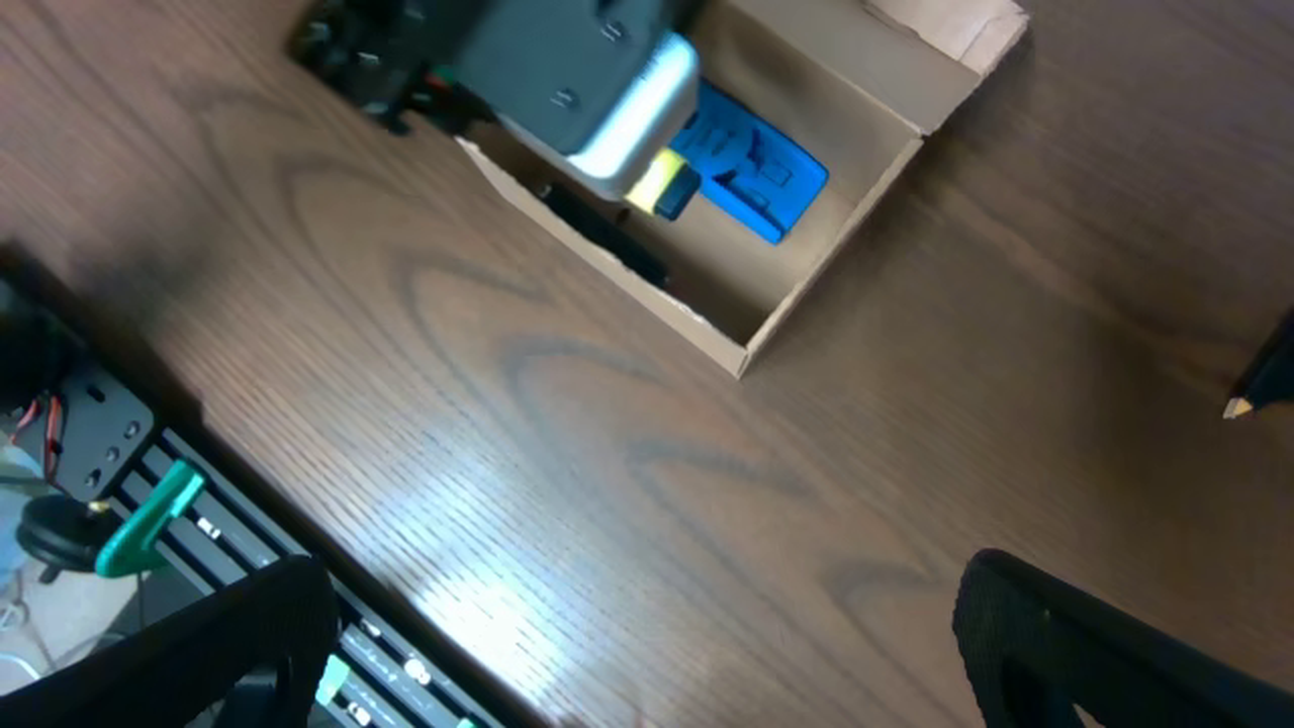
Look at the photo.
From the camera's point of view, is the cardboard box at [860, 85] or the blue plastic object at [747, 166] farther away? Comparing how far the blue plastic object at [747, 166] and the cardboard box at [860, 85] are from the camera, the farther is the blue plastic object.
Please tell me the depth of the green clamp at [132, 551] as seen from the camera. The camera is separated from the green clamp at [132, 551] by 38.5 cm.
